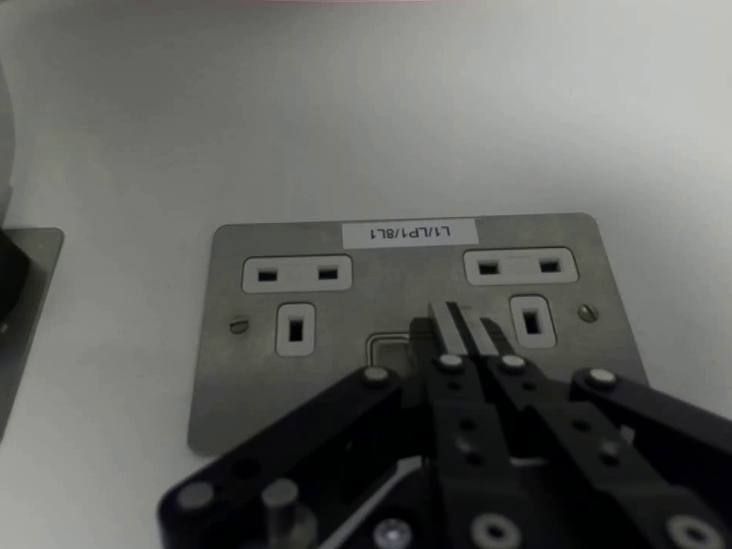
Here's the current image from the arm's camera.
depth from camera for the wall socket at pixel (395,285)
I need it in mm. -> 189
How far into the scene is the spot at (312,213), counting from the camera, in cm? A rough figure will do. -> 21
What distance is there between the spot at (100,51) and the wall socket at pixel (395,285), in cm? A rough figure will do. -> 20
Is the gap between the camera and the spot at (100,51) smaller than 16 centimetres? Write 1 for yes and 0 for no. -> 0
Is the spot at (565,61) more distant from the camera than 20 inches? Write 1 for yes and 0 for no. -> 0
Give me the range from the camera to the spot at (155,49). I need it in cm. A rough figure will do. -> 26
